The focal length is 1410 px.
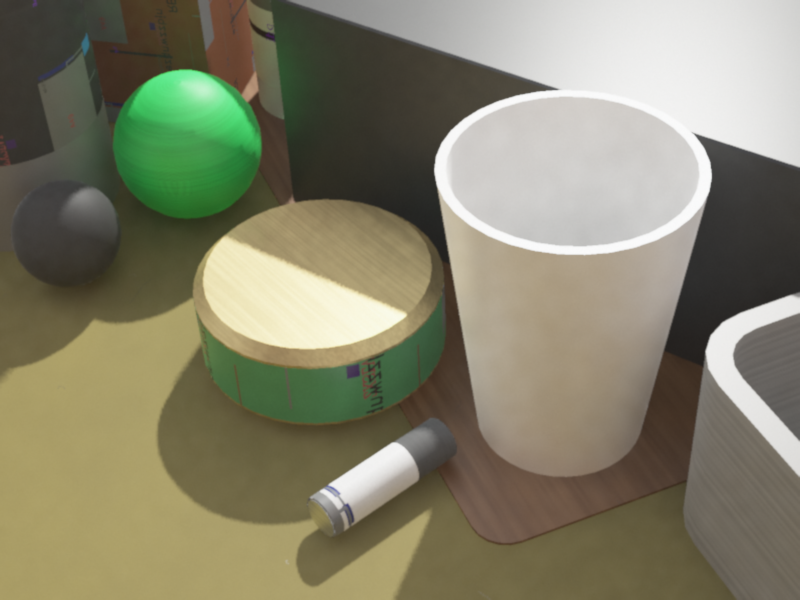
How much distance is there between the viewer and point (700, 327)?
1.545ft

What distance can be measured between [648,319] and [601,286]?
1.08 inches

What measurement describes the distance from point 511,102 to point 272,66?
0.616 feet

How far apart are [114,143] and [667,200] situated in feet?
0.727

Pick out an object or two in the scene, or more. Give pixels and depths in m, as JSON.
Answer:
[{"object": "can", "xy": [321, 311], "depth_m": 0.459}, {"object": "cup", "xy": [562, 306], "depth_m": 0.387}]

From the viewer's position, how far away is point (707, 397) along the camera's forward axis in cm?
39.1

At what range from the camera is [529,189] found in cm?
44.4

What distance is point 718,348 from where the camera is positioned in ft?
1.284

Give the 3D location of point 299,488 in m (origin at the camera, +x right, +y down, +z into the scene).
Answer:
(-0.032, 0.060, 0.450)

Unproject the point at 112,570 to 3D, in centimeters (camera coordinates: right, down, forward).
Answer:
(-8.7, 8.2, 42.9)

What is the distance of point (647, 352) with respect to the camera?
41.5 cm

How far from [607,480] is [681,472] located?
2.4 centimetres

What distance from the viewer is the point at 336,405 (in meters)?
0.458

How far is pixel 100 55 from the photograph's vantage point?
0.584 meters

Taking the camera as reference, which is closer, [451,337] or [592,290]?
[592,290]

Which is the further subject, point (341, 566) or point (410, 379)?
point (410, 379)

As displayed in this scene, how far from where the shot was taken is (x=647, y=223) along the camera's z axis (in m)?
0.436

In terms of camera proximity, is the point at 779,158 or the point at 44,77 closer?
the point at 779,158
